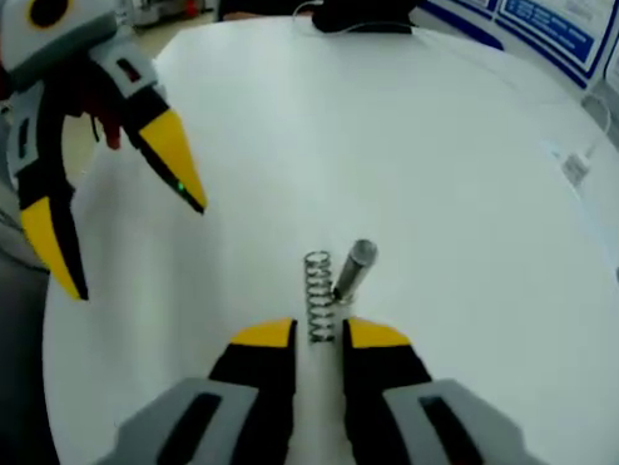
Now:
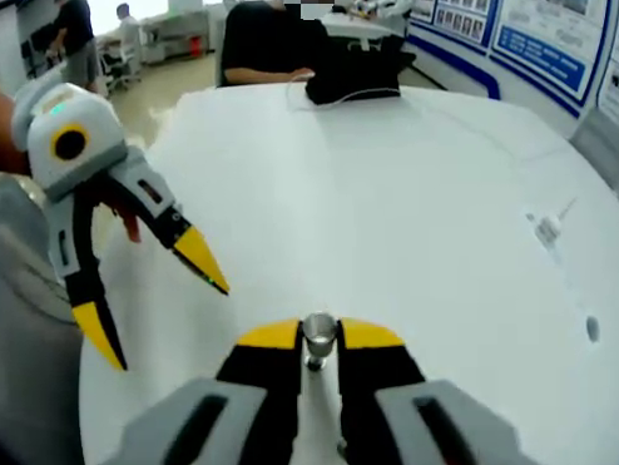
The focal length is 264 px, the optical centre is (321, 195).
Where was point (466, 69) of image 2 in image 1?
[471, 31]
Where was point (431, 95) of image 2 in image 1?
[441, 38]
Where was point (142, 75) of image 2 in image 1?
[136, 38]
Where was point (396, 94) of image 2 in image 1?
[407, 31]
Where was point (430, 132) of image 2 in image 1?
[444, 65]
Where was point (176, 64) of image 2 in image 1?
[170, 24]
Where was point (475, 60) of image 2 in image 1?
[480, 23]
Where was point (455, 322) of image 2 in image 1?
[496, 249]
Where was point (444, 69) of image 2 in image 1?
[447, 29]
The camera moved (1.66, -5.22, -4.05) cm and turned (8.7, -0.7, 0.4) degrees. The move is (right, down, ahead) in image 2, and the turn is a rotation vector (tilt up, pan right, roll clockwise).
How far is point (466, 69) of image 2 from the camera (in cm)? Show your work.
Same point in image 1: (471, 31)
Lens distortion: too large to triangulate
Estimated depth: about 239.5 cm
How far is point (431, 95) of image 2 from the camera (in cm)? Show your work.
Same point in image 1: (441, 38)
Lens distortion: too large to triangulate
Estimated depth: about 62.9 cm
